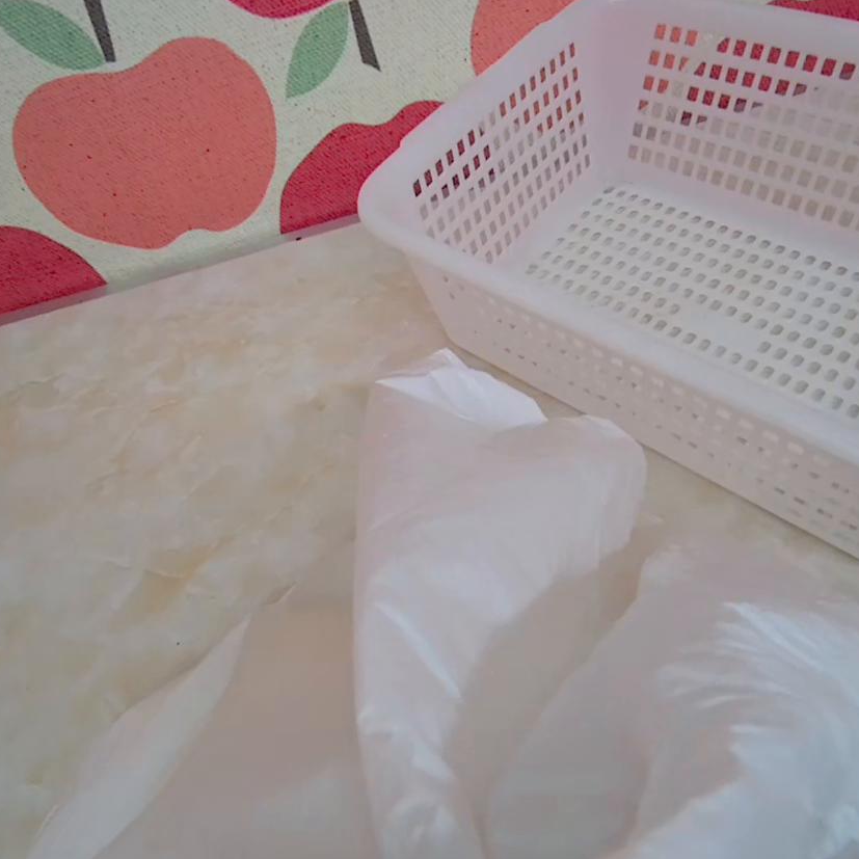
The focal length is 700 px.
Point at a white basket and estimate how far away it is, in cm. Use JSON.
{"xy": [759, 427], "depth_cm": 29.4}
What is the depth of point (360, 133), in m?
0.541
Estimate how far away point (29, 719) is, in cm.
37.0
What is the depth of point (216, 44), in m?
0.478
